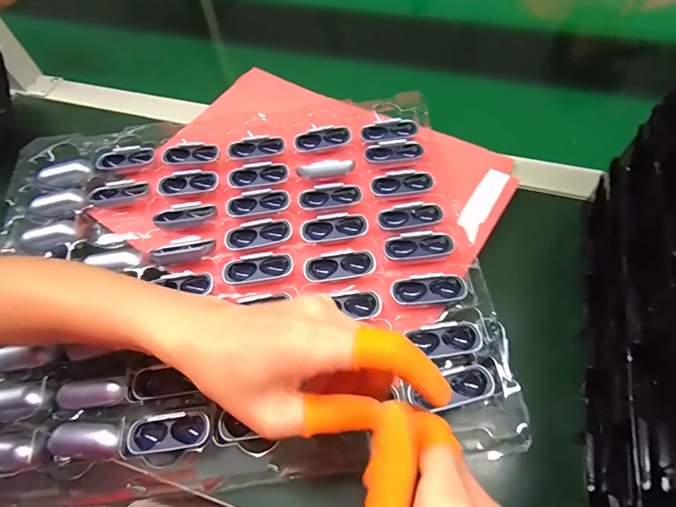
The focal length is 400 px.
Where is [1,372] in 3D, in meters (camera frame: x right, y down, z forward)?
(-0.279, 0.099, 0.331)

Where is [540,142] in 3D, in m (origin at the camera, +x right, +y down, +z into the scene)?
(0.258, -0.141, 0.506)

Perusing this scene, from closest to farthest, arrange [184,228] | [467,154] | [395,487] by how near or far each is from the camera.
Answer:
[395,487]
[184,228]
[467,154]

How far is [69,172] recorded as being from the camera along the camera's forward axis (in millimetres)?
417

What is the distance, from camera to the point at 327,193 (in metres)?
0.383

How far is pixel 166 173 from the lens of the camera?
1.327 ft

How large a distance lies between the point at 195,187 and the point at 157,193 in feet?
0.125

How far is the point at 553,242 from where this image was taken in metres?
0.383

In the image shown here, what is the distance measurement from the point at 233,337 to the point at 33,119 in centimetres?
49.6

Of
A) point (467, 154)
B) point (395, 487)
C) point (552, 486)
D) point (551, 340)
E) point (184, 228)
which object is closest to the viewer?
point (395, 487)

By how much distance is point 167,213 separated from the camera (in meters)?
0.382

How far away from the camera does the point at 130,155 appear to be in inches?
16.51

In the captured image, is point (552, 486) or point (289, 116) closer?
point (552, 486)

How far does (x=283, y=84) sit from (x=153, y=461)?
39.1 cm

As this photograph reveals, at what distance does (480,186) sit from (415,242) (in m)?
0.102

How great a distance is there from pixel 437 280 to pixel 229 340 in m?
0.189

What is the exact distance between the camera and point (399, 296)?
1.076 feet

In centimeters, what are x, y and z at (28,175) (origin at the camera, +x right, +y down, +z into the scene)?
(-31.9, -8.0, 41.1)

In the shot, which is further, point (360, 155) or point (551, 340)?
point (360, 155)

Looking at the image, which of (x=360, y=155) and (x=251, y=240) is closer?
(x=251, y=240)

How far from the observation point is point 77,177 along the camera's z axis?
41.8cm

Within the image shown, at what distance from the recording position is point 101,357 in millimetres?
329

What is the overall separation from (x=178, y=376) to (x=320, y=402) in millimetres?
163
